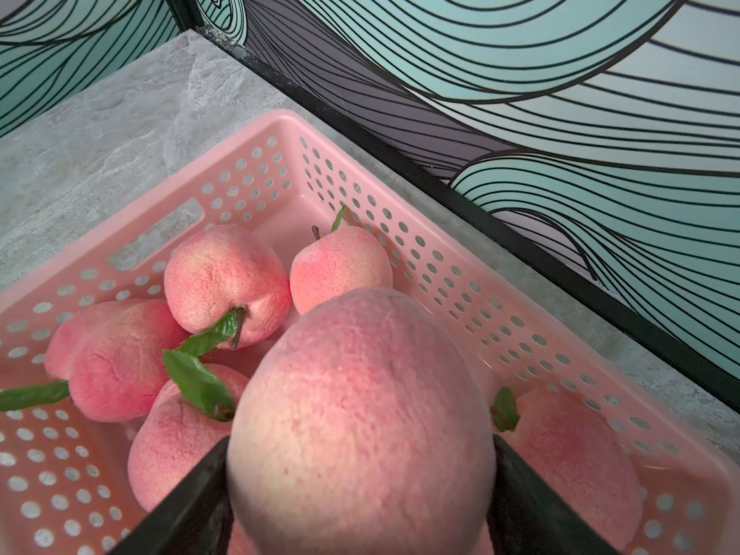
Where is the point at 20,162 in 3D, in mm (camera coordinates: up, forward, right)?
(119, 320, -388)

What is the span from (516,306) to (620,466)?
89 millimetres

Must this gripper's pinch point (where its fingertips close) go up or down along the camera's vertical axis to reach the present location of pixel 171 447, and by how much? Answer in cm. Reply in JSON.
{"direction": "down", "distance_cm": 3.2}

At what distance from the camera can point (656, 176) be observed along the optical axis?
223mm

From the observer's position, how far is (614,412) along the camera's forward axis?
182mm

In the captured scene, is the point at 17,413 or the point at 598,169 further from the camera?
the point at 598,169

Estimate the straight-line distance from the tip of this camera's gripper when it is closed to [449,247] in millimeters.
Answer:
127

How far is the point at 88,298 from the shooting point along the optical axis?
0.193 m

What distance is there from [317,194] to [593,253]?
0.248 meters

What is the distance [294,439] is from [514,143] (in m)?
0.277

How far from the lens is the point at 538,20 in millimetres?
205

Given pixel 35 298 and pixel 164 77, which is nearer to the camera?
pixel 35 298

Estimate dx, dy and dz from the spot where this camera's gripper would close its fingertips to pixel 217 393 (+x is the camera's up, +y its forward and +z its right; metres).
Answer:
(-0.012, 0.077, -0.081)

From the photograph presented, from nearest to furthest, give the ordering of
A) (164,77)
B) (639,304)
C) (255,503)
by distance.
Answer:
(255,503), (639,304), (164,77)

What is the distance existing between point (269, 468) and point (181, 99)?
0.440 meters

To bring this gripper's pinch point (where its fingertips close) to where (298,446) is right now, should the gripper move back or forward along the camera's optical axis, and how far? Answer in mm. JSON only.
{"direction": "back", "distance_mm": 29}

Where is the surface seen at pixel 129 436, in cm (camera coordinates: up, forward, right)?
(-10.1, 20.2, -16.4)

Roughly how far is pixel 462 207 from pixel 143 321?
0.938 feet

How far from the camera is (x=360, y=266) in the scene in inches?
8.04

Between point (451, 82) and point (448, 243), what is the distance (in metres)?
0.152

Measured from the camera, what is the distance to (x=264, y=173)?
25.2 centimetres

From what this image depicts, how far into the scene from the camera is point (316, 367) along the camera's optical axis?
0.239 ft

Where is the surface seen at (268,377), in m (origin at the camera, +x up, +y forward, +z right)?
(-0.023, 0.077, -0.026)

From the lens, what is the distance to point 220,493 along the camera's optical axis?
7.9cm

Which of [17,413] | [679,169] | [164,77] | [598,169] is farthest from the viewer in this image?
[164,77]

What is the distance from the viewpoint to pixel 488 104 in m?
0.258

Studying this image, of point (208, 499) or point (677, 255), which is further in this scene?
point (677, 255)
